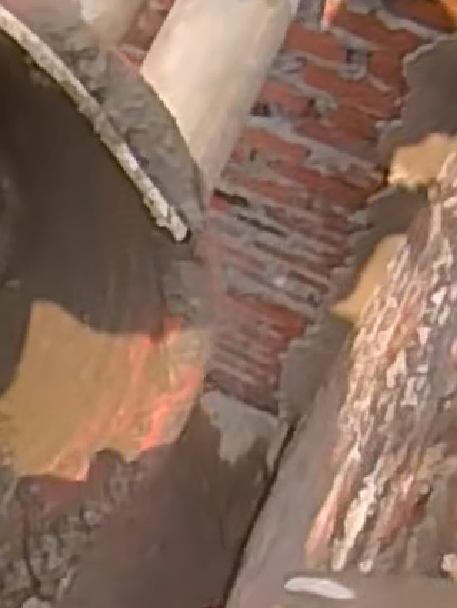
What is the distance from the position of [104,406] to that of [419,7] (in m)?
0.898

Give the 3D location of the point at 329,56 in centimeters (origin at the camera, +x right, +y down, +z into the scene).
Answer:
(11.9, -29.4, 132.0)

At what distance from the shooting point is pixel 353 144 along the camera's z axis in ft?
4.775

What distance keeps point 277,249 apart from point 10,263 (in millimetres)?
1346

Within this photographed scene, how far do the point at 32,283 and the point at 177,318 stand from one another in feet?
0.319

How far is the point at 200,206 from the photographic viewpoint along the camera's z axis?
358 mm

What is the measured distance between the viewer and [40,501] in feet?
1.369

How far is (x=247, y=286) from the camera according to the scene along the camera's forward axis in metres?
1.980

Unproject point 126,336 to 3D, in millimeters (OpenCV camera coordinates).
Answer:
(-37, 12, 407)

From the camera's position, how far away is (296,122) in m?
1.469

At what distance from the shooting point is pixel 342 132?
144.2cm

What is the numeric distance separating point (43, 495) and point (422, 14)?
3.003 feet

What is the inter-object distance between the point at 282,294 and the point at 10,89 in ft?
5.026

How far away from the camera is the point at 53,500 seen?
0.416m

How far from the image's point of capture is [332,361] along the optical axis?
2.053m

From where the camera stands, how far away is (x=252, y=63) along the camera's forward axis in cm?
57.3

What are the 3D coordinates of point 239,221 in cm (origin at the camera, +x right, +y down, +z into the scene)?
(1.6, -13.1, 177.2)
